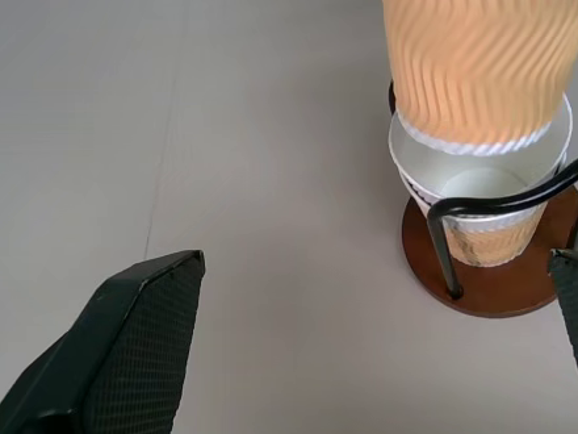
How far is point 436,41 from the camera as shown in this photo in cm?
14.6

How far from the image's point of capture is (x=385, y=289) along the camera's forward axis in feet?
0.998

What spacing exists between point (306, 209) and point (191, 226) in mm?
87

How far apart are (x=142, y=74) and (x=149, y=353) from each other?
1.388ft

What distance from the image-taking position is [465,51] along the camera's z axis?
0.144 m

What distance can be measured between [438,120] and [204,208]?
0.232m

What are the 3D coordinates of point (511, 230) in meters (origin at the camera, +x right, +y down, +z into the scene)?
(0.102, 0.006, 0.230)

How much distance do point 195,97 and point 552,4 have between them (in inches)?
13.07

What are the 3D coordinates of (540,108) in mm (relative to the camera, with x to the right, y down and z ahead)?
(82, -35, 163)

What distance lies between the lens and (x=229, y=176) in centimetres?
38.0

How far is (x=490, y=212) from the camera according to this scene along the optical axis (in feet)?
0.633

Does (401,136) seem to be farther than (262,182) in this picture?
No

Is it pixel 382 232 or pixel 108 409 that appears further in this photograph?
pixel 382 232

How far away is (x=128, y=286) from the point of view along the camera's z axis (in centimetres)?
7.9

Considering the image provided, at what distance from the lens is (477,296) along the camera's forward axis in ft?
0.919

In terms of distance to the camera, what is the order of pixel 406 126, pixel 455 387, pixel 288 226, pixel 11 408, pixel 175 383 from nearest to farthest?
pixel 11 408 → pixel 175 383 → pixel 406 126 → pixel 455 387 → pixel 288 226

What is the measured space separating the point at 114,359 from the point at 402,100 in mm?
146

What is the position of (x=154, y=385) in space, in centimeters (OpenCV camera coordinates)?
(-2.0, 2.5, 7.8)

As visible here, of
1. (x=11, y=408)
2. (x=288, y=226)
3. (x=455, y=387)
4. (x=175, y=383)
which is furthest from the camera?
(x=288, y=226)

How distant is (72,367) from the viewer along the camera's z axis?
0.209 ft

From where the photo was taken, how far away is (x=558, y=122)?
198 mm

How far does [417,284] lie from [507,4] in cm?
19.7

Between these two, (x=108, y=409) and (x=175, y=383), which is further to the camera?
(x=175, y=383)
